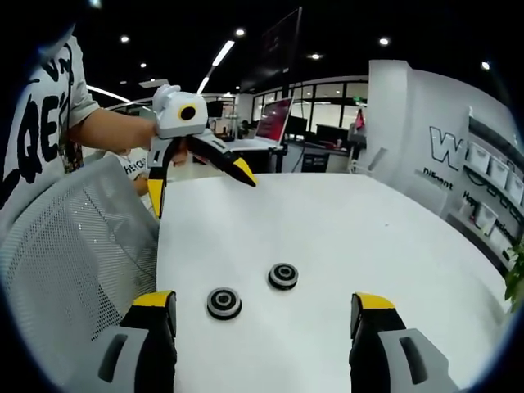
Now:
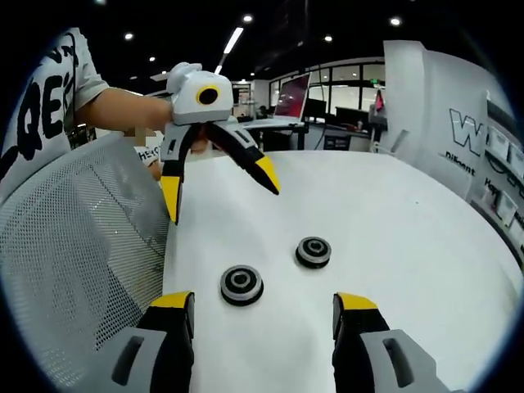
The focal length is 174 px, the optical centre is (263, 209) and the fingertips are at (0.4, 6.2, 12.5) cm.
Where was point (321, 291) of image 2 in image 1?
[291, 310]
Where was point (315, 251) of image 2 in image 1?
[284, 276]
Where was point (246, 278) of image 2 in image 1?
[228, 298]
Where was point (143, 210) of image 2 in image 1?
[130, 228]
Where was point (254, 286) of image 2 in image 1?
[234, 304]
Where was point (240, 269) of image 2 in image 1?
[223, 291]
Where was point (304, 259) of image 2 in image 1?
[275, 282]
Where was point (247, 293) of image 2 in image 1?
[229, 310]
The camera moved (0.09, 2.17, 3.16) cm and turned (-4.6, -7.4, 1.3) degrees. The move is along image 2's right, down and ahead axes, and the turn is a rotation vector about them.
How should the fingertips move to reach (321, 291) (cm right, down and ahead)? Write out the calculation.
Match in image 1: (291, 310)
Lens distortion: too large to triangulate
Depth ≈ 16.7 cm
Right of the camera ≈ 6.3 cm
Down from the camera ≈ 9.1 cm
From the fingertips = (right, down, depth) - fingertips = (6.3, 9.1, 16.7) - (0.4, 6.2, 12.5) = (5.9, 2.9, 4.2) cm
Between the fingers? no
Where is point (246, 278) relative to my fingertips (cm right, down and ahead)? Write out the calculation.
Match in image 1: (228, 298)
Lens distortion: too large to triangulate
Depth ≈ 16.3 cm
Right of the camera ≈ -1.7 cm
Down from the camera ≈ 7.0 cm
From the fingertips = (right, down, depth) - fingertips = (-1.7, 7.0, 16.3) - (0.4, 6.2, 12.5) = (-2.1, 0.8, 3.8) cm
Between the fingers? no
